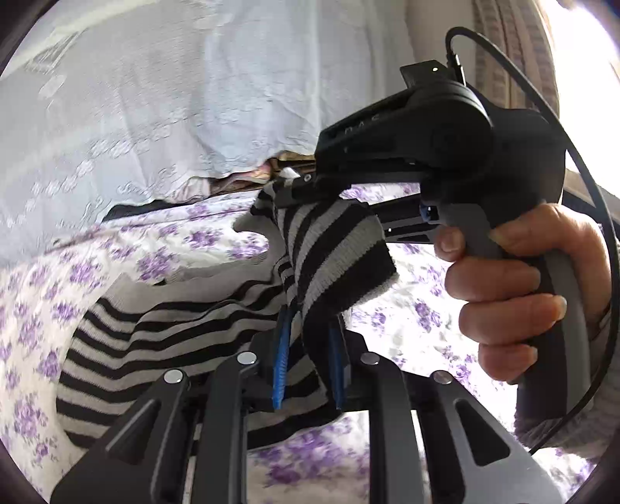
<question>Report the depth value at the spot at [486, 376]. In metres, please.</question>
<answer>roughly 0.160 metres</answer>
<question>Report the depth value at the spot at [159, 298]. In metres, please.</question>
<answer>roughly 0.247 metres</answer>
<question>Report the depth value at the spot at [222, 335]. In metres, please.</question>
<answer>roughly 0.197 metres</answer>
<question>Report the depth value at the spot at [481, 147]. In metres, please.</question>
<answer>roughly 0.067 metres</answer>
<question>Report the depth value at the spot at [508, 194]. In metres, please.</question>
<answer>roughly 0.073 metres</answer>
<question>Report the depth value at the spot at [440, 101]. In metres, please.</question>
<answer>roughly 0.065 metres</answer>
